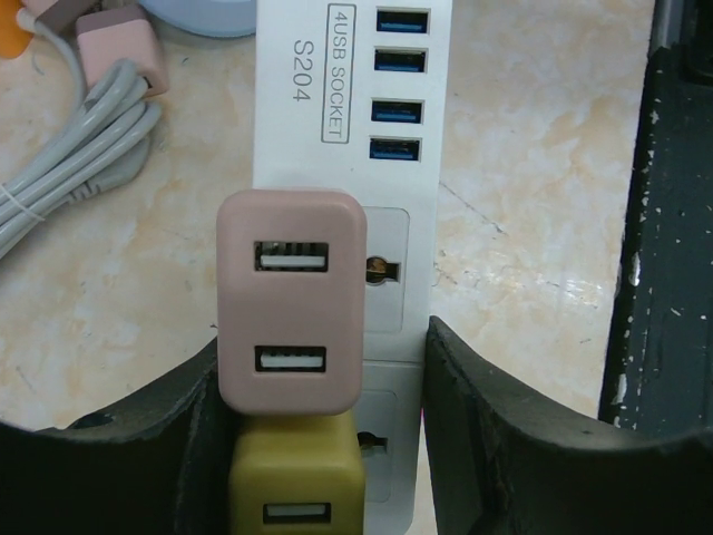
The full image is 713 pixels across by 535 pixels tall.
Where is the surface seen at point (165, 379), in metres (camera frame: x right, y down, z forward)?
(-0.038, 0.022, 0.095)

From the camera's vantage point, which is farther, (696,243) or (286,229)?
(696,243)

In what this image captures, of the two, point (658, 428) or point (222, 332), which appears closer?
point (222, 332)

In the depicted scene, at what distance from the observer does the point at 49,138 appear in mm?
274

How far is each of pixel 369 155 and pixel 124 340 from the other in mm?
188

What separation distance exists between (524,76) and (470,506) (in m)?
0.265

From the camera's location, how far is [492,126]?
0.281m

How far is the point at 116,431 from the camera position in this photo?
2.49 inches

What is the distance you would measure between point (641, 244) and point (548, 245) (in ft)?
0.163

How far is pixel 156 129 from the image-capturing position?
0.277 meters

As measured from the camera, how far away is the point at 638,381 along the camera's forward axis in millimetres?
245

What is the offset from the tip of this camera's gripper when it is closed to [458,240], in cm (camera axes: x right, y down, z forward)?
(6.1, -3.4, 11.4)

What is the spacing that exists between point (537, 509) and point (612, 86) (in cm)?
29.4

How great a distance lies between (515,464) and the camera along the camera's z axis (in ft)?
0.236

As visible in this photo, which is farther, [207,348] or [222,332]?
[207,348]

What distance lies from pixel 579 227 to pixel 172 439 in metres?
0.251

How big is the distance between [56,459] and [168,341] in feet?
0.705

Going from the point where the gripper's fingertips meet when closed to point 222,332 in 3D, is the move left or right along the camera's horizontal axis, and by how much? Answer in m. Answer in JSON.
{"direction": "left", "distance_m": 0.018}

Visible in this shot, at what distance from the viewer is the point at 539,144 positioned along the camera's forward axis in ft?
0.916

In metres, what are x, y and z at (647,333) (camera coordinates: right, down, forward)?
(0.149, 0.034, 0.251)

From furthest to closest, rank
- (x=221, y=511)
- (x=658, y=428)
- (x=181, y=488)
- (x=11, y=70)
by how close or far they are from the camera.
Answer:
(x=11, y=70) → (x=658, y=428) → (x=221, y=511) → (x=181, y=488)

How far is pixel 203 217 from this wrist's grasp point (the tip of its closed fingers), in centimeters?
14.7

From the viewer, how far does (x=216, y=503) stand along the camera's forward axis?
96 mm

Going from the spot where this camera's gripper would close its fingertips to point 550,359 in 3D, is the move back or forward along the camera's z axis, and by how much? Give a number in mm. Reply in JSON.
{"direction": "forward", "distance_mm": 99}

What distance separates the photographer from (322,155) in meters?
0.121

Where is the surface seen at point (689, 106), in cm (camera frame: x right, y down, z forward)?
(19.3, -9.4, 28.5)

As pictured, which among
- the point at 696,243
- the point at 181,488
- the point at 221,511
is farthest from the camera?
the point at 696,243
